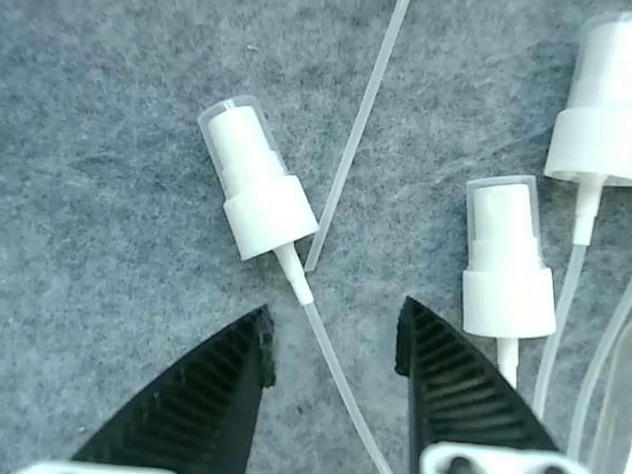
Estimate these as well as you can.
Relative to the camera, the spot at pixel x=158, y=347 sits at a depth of 0.155 meters.
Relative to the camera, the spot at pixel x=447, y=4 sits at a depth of 0.145 meters.
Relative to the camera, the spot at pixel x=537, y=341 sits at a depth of 0.153 meters.
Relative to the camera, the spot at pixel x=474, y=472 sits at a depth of 0.077 meters.
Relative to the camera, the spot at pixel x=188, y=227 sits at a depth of 0.151 meters.
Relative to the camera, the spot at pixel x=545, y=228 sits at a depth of 0.151 meters.
